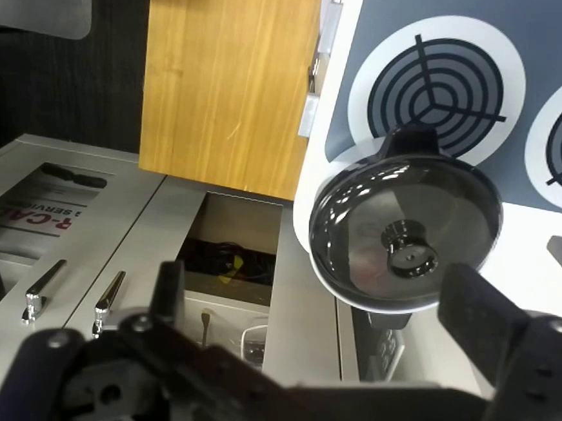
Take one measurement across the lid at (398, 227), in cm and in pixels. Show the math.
Physical size ≈ 12.2 cm
Opposite edges: (329, 287), (471, 166)
Size in the image = √((471 - 329)² + (287 - 166)²) = 187 px
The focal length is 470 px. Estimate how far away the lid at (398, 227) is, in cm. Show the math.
Depth = focal length × physical size / size in the image = 470 × 12.2 / 187 = 30.7 cm
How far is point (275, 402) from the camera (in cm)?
8.2
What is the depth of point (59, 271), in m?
0.821
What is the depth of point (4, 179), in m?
1.105
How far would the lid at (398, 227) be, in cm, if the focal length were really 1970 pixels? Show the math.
Depth = focal length × physical size / size in the image = 1970 × 12.2 / 187 = 128.5 cm
